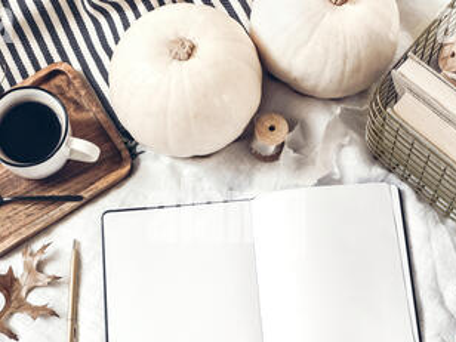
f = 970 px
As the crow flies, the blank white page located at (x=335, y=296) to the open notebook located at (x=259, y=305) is 7.4 cm.
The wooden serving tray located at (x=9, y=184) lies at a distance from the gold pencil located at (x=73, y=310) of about 14.2 cm.
